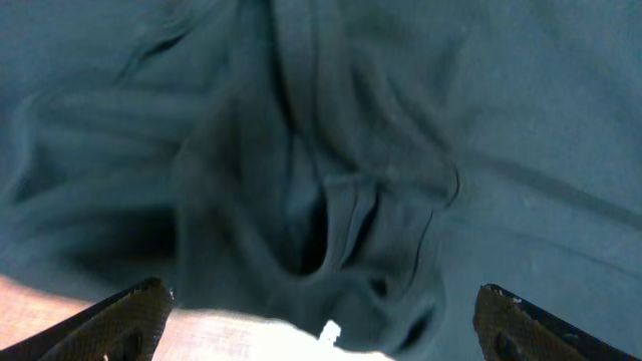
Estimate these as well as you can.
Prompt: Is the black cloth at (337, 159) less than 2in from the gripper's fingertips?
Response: Nope.

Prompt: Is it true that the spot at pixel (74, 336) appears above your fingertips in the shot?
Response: Nope.

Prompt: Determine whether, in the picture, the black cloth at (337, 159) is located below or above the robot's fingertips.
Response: Above.

